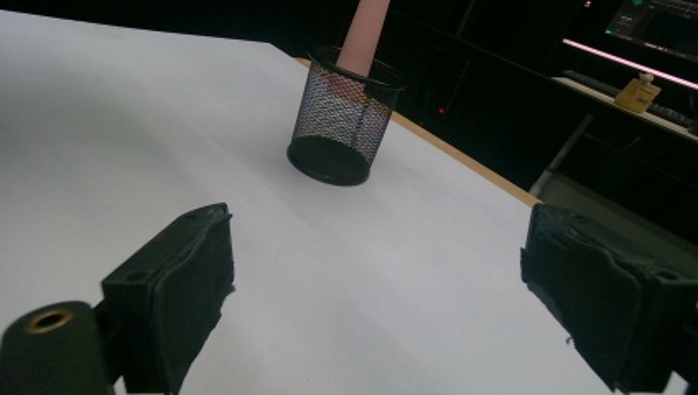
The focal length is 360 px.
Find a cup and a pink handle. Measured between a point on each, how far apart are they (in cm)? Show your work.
Cup: at (343, 124), depth ≈ 29.4 cm
Pink handle: at (362, 38), depth ≈ 28.2 cm
Gap in the image plane ≈ 6.7 cm
Depth gap = 29.4 − 28.2 = 1.2 cm
Straight-line distance = √(gap in the image plane² + depth gap²) = √(6.7² + 1.2²) = 6.8 cm
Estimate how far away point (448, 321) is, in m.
0.23
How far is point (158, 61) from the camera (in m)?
0.43
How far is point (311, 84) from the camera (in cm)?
29.7
